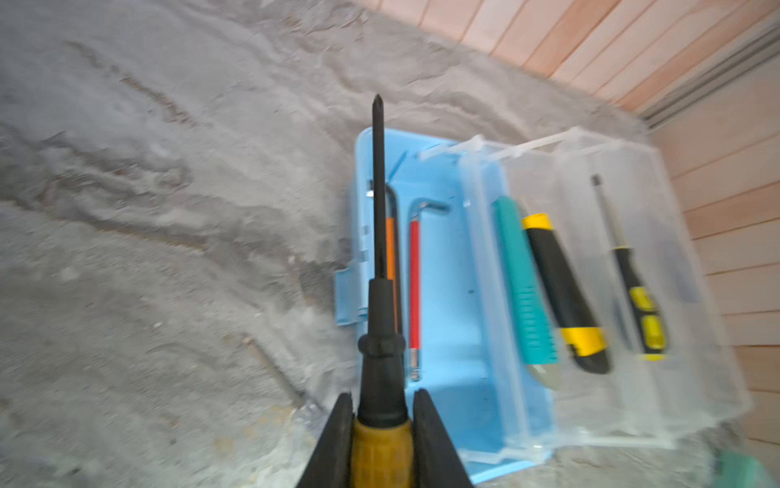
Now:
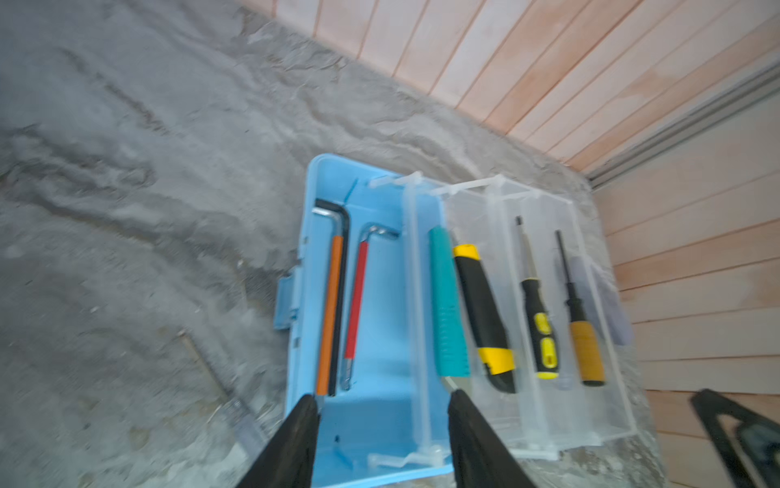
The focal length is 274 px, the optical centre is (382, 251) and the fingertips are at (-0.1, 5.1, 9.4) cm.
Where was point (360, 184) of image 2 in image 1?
[410, 156]
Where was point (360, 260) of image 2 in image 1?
[412, 241]
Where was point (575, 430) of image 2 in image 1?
[686, 412]
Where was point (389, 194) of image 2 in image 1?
[439, 165]
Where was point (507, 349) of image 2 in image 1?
[595, 327]
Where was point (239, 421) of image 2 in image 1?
[316, 422]
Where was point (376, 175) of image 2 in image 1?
[427, 145]
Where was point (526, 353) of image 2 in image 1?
[627, 334]
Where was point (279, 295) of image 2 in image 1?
[337, 289]
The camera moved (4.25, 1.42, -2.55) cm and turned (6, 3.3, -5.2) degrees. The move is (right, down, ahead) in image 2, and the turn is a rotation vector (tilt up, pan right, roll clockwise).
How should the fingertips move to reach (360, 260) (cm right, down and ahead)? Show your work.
Match in image 1: (412, 241)
Lens distortion: small
With the camera's turn undone = (412, 241) rotated by (-6, -3.3, 5.2) degrees = (396, 272)
Parallax in x = 396 - 360 = 36 px
Pixels from centre = 396 - 382 = 14 px
Depth = (focal length * move right - pixels from centre * move ahead) / parallax = (274 * 4.25 - 14 * (-2.55)) / 36 = (1164.5 - (-35.7)) / 36 = 1200.2 / 36 = 33.3 cm
Right of the camera = (x - centre x) * depth / focal length = (360 - 382) * 33.3 / 274 = -2.7 cm
Down from the camera = (y - centre y) * depth / focal length = (260 - 251) * 33.3 / 274 = 1.1 cm
Offset = (right, down, depth) - fingertips = (-2.7, 1.1, 33.3) - (-0.1, 5.1, 9.4) = (-2.6, -4.0, 23.9) cm
Would closing now pinch that exact spot? no
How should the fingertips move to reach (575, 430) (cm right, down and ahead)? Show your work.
Match in image 1: (686, 412)
Lens distortion: small
With the camera's turn undone = (686, 412) rotated by (-6, -3.3, 5.2) degrees = (656, 469)
Parallax in x = 656 - 575 = 81 px
Pixels from centre = 656 - 382 = 274 px
Depth = (focal length * move right - pixels from centre * move ahead) / parallax = (274 * 4.25 - 274 * (-2.55)) / 81 = (1164.5 - (-698.7)) / 81 = 1863.2 / 81 = 23.0 cm
Right of the camera ≈ 16.3 cm
Down from the camera ≈ 14.0 cm
Offset = (right, down, depth) - fingertips = (16.3, 14.0, 23.0) - (-0.1, 5.1, 9.4) = (16.4, 8.9, 13.6) cm
Would closing now pinch that exact spot? no
